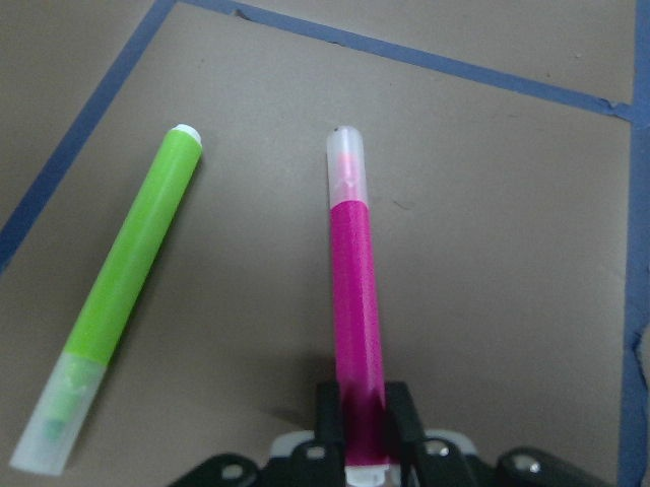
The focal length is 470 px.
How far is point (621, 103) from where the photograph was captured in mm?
226

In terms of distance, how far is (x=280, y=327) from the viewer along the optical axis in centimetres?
17.5

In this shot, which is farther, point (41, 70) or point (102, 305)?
point (41, 70)

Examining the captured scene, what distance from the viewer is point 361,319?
160 millimetres

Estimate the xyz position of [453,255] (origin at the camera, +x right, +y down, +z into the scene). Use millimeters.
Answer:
(51, 5, 190)

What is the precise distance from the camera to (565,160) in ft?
0.69

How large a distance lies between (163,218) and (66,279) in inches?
1.69

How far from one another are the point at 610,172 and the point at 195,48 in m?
0.20

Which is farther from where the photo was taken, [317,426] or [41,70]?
[41,70]

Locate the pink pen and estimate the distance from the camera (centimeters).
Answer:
(356, 324), 15.9 centimeters

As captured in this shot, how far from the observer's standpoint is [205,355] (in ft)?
0.56

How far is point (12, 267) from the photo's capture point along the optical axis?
0.591 feet

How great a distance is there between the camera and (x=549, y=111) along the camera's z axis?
223 millimetres

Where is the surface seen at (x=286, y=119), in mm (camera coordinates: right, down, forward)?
(-18, -57, 215)

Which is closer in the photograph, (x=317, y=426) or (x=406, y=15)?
(x=317, y=426)

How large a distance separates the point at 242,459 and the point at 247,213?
0.346ft

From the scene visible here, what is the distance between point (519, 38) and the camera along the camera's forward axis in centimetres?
24.2

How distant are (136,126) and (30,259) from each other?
7.1 cm
